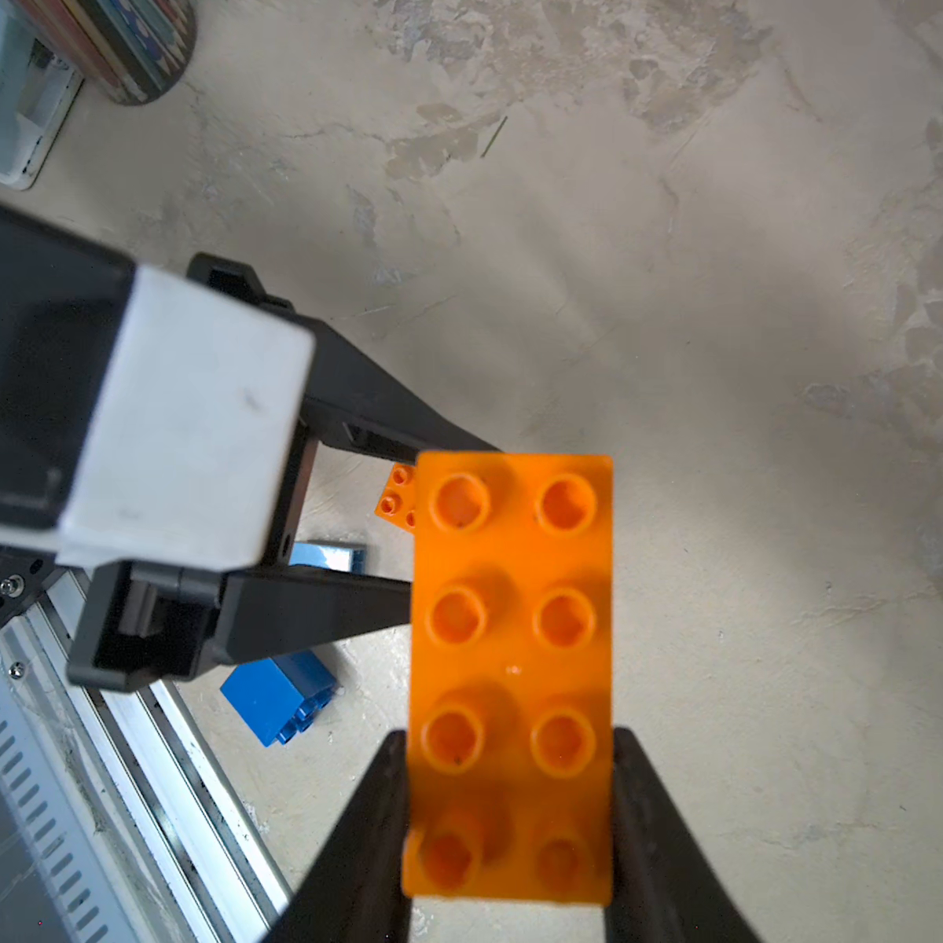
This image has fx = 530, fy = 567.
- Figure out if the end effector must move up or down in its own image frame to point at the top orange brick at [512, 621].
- up
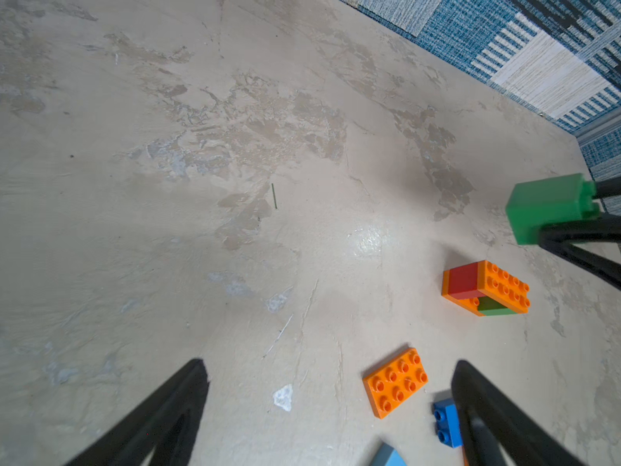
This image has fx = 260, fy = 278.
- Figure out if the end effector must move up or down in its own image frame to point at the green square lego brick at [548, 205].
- up
